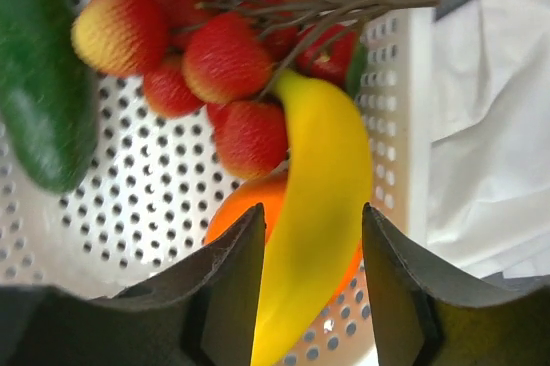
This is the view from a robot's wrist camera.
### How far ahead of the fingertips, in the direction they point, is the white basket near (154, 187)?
64mm

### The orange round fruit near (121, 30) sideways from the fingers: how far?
81mm left

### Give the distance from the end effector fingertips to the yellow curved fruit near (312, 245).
18mm

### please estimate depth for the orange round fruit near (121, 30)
164mm

